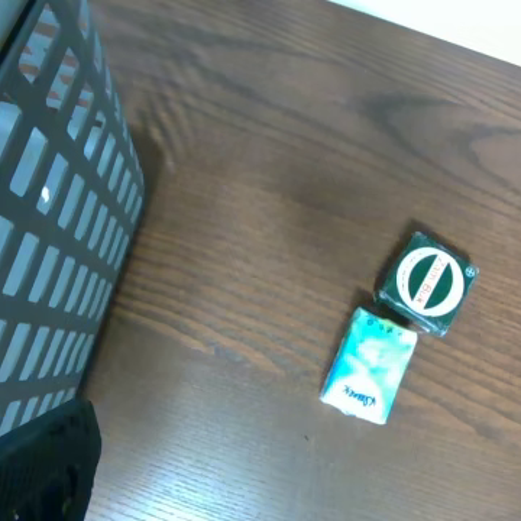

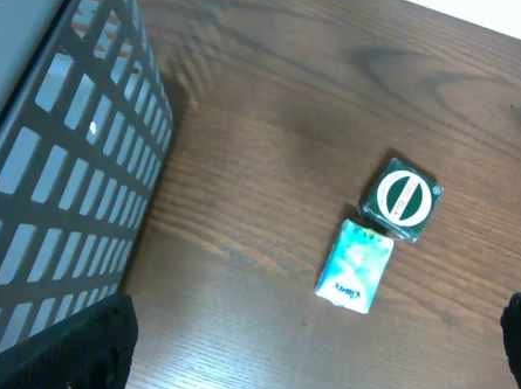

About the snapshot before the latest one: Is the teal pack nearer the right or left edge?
Right.
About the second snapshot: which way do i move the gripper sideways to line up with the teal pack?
Right.
